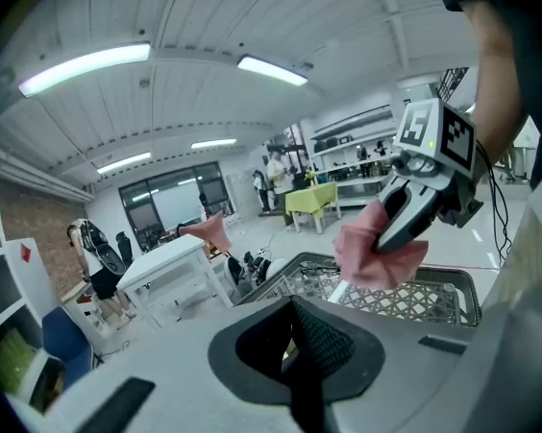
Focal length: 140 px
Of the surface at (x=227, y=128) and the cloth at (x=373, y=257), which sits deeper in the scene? The surface at (x=227, y=128), I'd say.
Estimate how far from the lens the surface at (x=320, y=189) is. Roughly 7.4 ft.
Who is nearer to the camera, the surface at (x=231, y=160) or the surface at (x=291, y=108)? That would be the surface at (x=291, y=108).
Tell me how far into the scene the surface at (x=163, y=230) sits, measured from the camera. Depth: 13.5 ft.
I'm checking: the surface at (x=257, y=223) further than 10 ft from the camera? yes
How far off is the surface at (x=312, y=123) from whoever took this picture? It's roughly 23.9 ft from the lens.
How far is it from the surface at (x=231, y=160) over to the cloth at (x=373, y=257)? That's roughly 18.8 ft.
